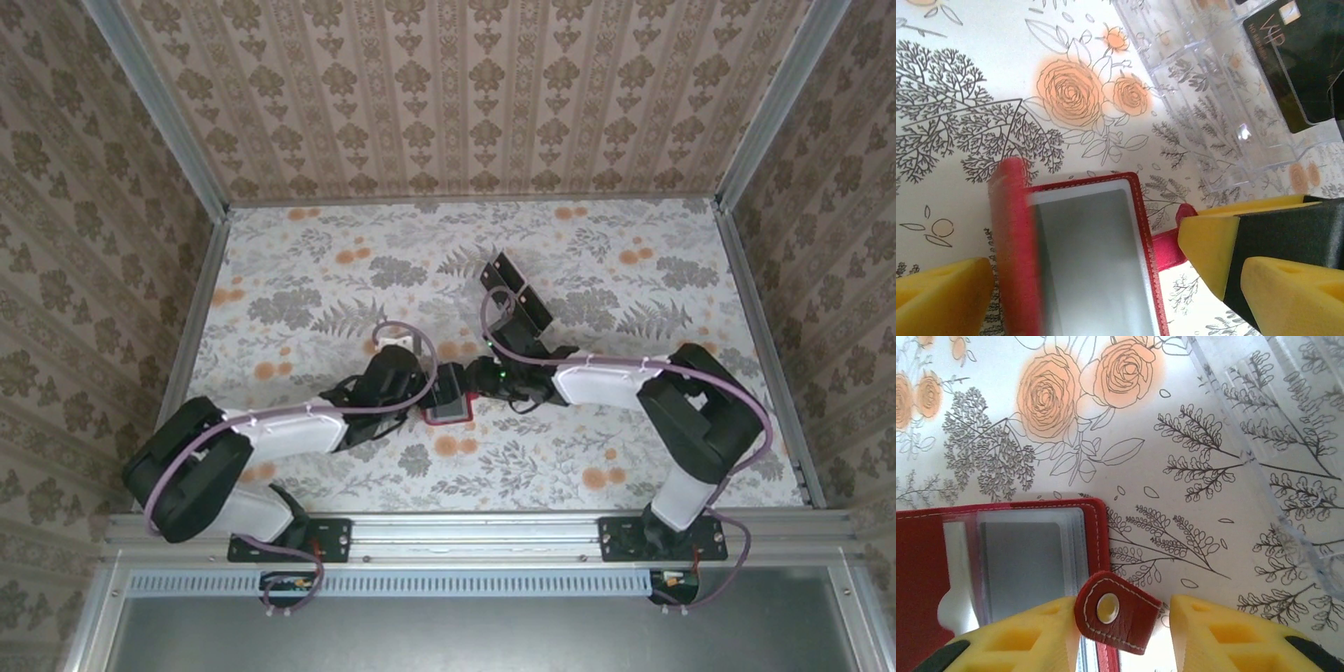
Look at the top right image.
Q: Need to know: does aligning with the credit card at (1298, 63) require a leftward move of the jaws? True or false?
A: false
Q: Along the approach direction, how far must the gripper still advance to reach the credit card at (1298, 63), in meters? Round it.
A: around 0.12 m
